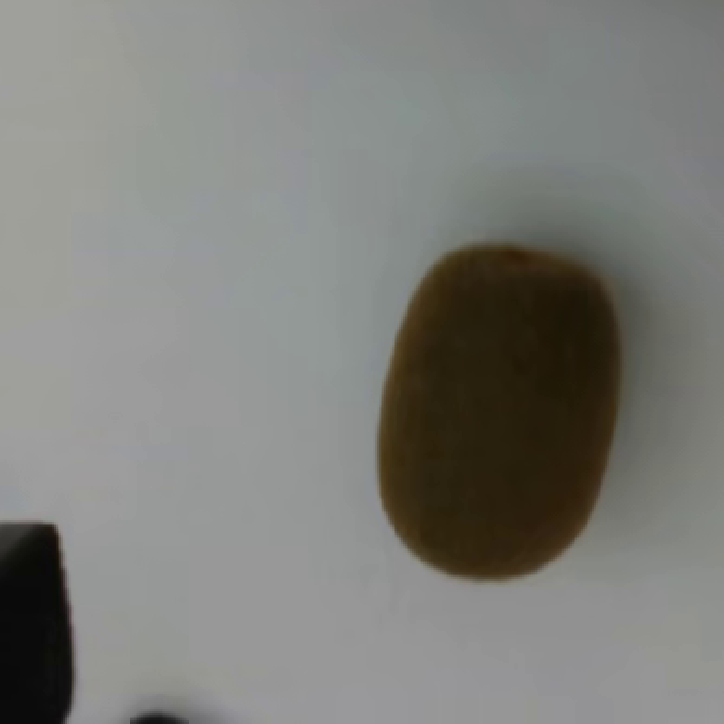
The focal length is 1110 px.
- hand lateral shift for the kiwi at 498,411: Right by 1.2 centimeters
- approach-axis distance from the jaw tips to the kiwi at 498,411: 11.5 centimeters
